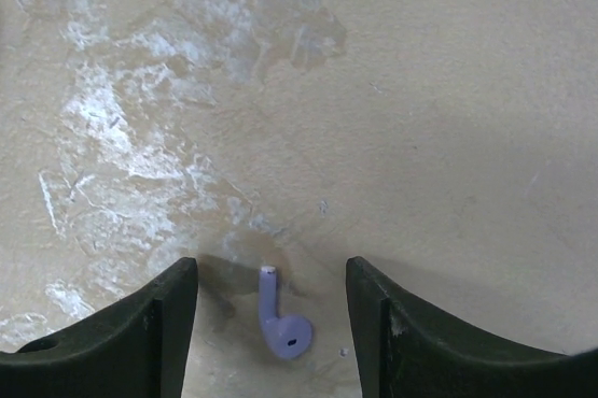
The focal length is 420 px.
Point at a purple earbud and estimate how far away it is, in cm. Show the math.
Pixel: (287, 333)
Endpoints: (259, 287), (301, 353)
Span in pixels = sqrt((301 - 259)^2 + (353 - 287)^2) = 78 px
Real span ≈ 2.9 cm
Distance from the camera = focal length * real span / span in pixels = 420 * 2.9 / 78 = 15.6 cm
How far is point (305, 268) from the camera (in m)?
0.154
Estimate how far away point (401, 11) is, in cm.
14.4
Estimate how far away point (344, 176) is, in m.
0.150
